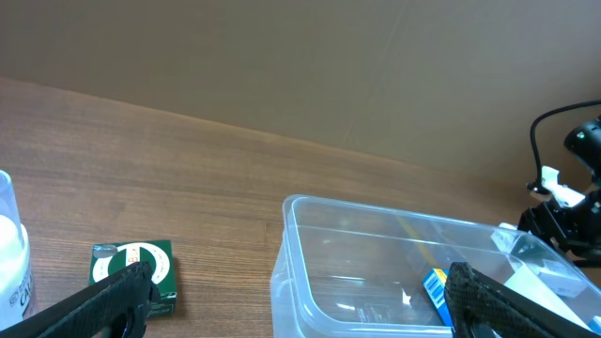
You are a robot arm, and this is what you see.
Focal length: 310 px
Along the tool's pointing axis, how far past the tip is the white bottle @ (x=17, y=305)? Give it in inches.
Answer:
The white bottle @ (x=17, y=305): 1.5 inches.
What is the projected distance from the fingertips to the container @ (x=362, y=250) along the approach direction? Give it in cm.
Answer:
Something like 18.7 centimeters.
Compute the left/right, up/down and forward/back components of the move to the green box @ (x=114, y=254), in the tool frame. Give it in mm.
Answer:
The fingertips will meet the green box @ (x=114, y=254) after a gripper-frame move of 158 millimeters to the left, 105 millimeters down and 126 millimeters forward.
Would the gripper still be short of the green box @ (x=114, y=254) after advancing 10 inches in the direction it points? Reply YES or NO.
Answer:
NO
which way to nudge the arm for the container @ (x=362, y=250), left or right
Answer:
Right, judging by the image.
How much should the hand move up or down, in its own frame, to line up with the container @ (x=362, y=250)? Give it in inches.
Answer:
The gripper's vertical error to the container @ (x=362, y=250), expressed in its own frame, is 6.0 inches down.
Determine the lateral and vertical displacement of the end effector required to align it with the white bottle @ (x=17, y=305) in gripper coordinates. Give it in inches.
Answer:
It's 5.7 inches to the left and 2.3 inches down in the gripper's frame.
